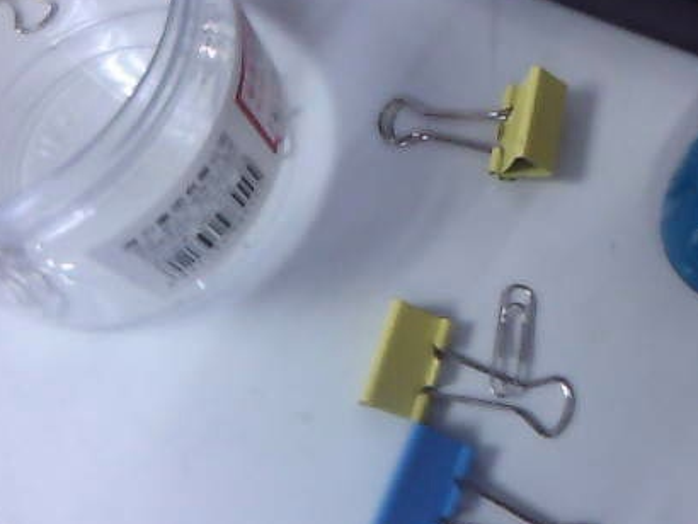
Report the point-to-point distance between the paperclip at pixel <516, 334> and point <317, 89>. Measure in metres.
=> 0.09m.
Report the point-to-point distance between point <60, 172> and the blue clip at pixel <426, 489>. Measure in metres.
=> 0.10m.
Report the point-to-point distance between point <644, 295> and point <543, 230>. Measure in metres.
=> 0.03m.
